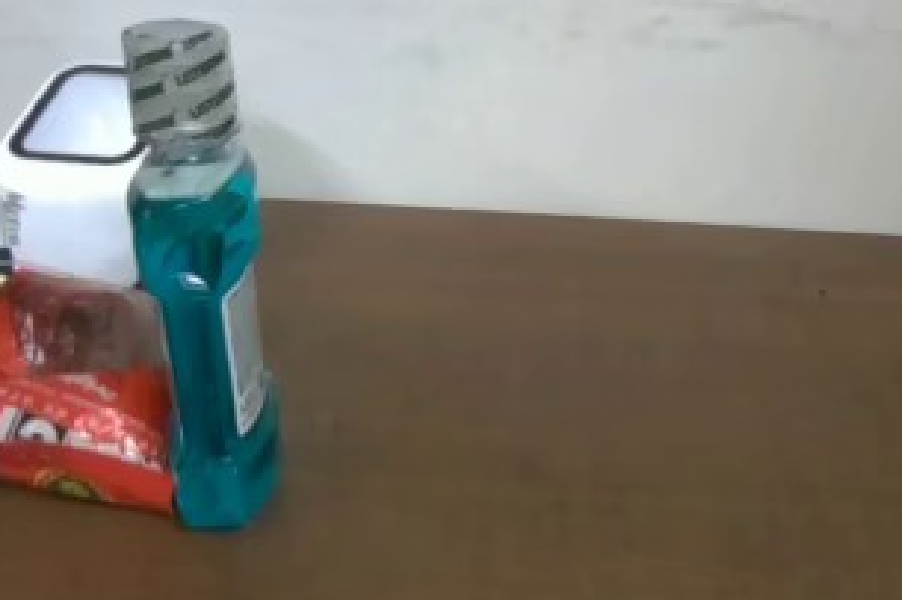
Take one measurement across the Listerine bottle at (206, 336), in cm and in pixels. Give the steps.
Actual size ≈ 17.8 cm
Opposite edges: (177, 22), (224, 528)
Size in pixels = √((224 − 177)² + (528 − 22)²) = 508 px
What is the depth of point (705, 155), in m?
0.62
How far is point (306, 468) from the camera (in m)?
0.39
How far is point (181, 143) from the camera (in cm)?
30.3
